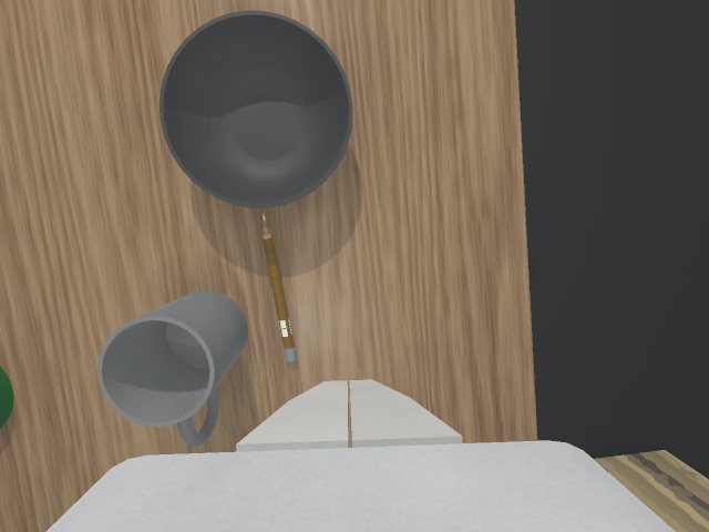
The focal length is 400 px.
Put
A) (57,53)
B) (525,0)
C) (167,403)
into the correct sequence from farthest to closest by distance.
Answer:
(525,0)
(57,53)
(167,403)

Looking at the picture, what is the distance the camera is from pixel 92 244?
35.6 centimetres

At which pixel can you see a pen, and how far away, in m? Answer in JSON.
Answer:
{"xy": [278, 293], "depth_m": 0.360}

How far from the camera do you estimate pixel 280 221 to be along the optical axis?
36.3 centimetres

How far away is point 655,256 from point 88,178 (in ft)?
4.677

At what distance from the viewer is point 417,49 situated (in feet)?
1.164

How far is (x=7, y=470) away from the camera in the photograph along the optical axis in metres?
0.372

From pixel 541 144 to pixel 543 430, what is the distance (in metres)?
0.869

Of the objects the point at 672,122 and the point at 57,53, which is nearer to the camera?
the point at 57,53

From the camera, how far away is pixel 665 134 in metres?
1.165

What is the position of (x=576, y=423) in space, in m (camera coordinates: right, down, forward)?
(0.693, 0.493, 1.240)

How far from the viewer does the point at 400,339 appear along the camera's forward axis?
38.0cm

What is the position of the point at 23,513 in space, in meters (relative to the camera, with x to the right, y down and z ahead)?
(-0.314, 0.235, 0.377)

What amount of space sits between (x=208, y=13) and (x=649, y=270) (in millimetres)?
1355

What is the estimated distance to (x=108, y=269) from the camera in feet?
1.179

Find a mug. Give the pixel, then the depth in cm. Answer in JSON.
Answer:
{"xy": [173, 362], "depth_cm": 35.4}

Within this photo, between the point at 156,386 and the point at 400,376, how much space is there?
213mm

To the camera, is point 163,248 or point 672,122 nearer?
point 163,248

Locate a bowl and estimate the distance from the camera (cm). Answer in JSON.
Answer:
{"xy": [256, 109], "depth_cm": 34.9}

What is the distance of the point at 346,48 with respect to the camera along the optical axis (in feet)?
1.153
